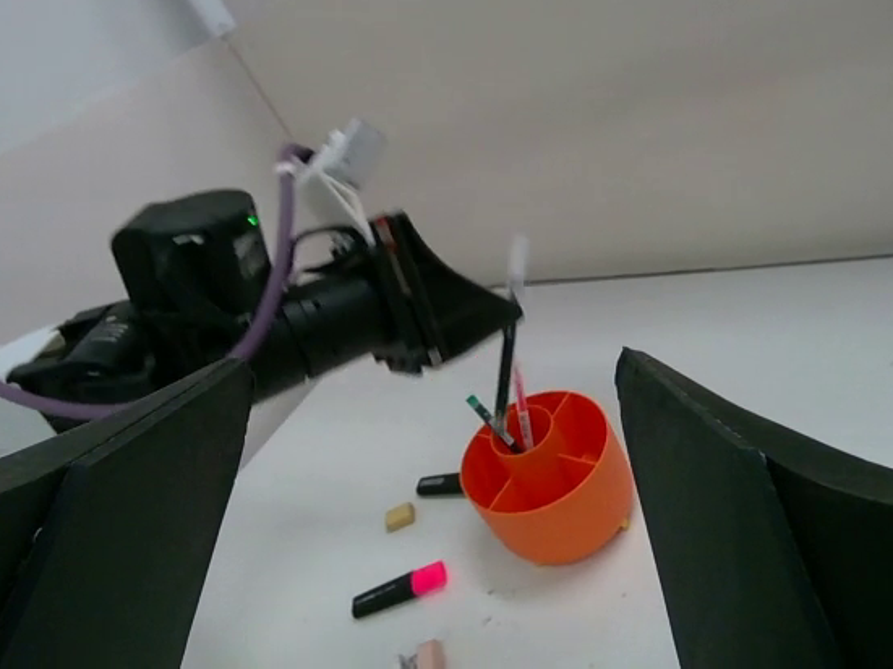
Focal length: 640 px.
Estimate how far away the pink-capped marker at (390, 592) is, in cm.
66.5
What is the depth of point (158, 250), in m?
0.307
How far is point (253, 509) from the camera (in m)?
0.888
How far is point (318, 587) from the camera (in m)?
0.707
